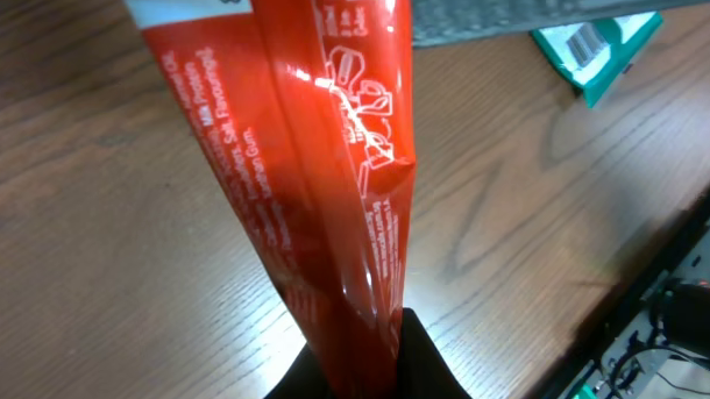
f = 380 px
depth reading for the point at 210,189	257 mm
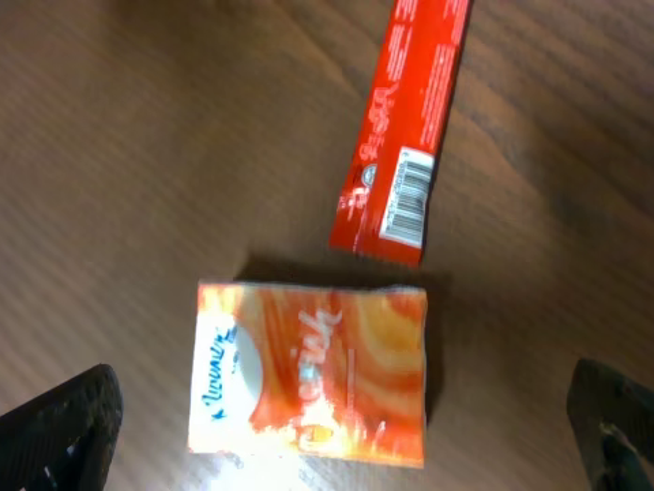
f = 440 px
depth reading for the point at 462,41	174 mm
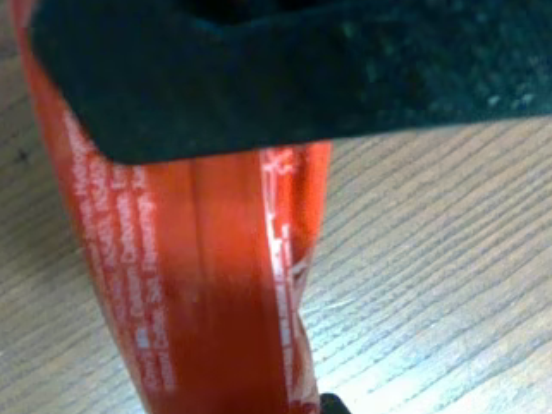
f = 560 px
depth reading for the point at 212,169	54 mm
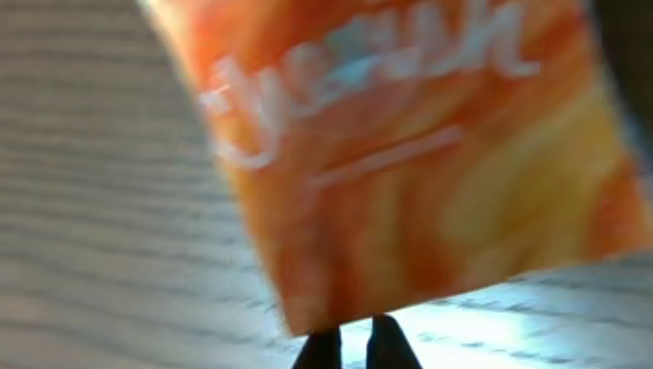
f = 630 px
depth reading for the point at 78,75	116 mm
